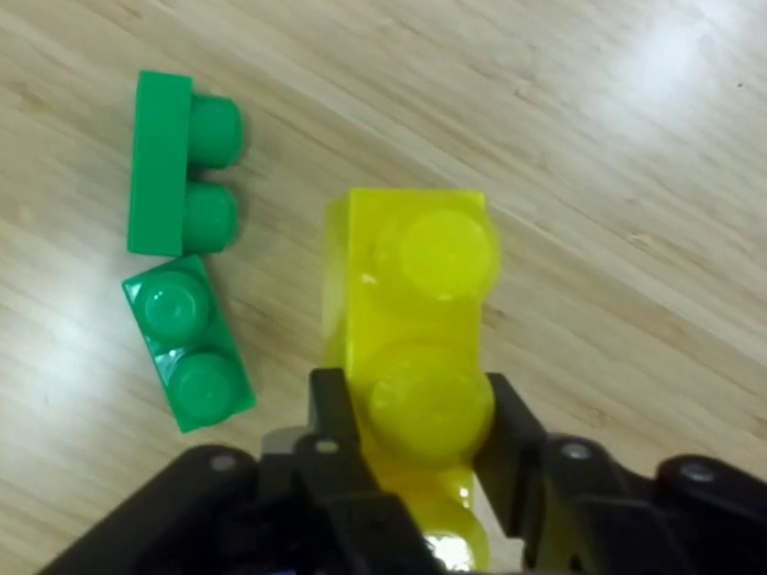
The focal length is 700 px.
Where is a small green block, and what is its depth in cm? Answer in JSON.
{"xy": [173, 303], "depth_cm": 24.6}
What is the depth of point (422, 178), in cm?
29.0
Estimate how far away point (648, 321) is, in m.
0.309
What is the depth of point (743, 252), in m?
0.310
